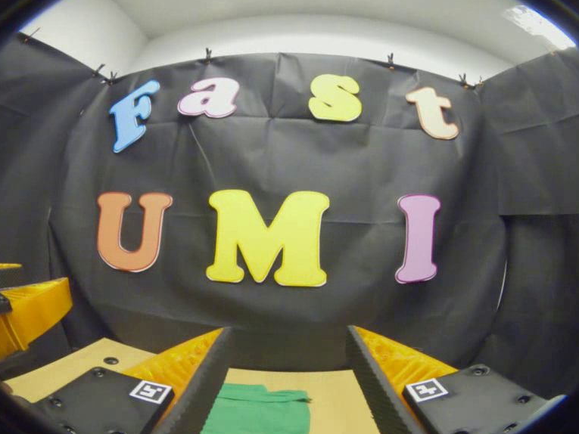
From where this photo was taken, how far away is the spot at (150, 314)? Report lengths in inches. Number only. 24.6
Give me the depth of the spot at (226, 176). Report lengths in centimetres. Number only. 73.1
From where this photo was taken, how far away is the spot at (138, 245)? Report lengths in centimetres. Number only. 66.2
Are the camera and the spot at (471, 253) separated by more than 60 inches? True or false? false
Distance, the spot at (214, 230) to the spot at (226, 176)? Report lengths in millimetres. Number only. 193
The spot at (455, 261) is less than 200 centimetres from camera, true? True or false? true
